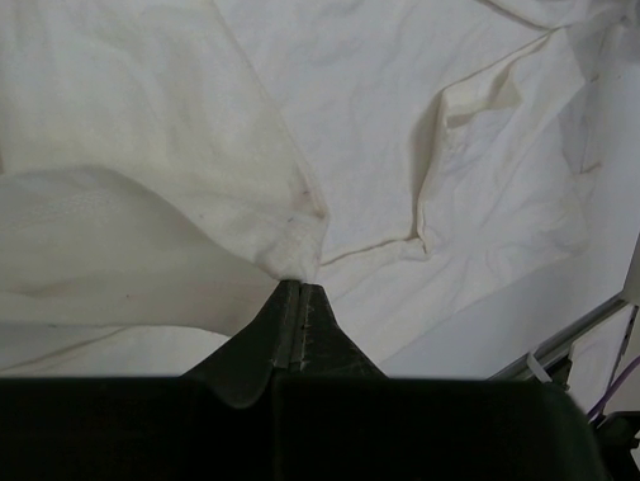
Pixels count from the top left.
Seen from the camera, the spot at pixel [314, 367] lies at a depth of 3.3 in.
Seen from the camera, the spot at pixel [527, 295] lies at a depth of 19.8 in.
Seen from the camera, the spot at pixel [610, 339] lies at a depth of 28.4 in.
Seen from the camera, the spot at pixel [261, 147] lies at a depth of 7.9 in.
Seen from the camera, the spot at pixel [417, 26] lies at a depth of 11.2 in.
